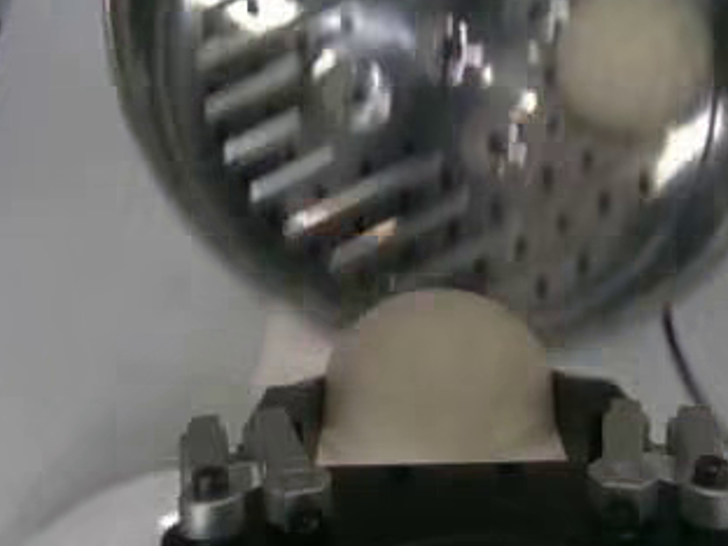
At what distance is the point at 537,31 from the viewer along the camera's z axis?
37.4cm

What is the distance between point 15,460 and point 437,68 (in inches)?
14.51

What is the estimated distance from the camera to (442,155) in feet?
1.23

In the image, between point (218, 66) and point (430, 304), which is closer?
point (430, 304)

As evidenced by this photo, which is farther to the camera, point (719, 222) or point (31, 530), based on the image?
point (31, 530)

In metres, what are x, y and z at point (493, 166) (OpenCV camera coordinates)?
(0.065, -0.053, 0.376)

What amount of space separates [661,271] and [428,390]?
0.490ft

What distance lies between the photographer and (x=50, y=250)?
0.52 m

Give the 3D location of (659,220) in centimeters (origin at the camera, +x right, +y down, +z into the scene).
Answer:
(13.9, -2.5, 35.1)

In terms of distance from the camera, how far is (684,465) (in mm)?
164

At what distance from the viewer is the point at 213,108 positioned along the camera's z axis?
0.37m

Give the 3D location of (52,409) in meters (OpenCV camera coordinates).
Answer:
(-0.200, 0.087, 0.517)

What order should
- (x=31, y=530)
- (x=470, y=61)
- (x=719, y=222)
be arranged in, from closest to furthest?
1. (x=719, y=222)
2. (x=470, y=61)
3. (x=31, y=530)

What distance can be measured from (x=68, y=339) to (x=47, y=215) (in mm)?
82

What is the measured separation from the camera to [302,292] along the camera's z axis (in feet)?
1.22

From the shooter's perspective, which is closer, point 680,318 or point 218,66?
point 218,66

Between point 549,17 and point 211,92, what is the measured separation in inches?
6.76

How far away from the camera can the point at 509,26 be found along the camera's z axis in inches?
14.75

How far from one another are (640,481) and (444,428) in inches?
3.32

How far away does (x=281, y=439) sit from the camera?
180 mm

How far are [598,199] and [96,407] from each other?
346 millimetres

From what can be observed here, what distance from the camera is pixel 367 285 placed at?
37.6 cm

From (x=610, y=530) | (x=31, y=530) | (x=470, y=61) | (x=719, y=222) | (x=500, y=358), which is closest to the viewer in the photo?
(x=610, y=530)
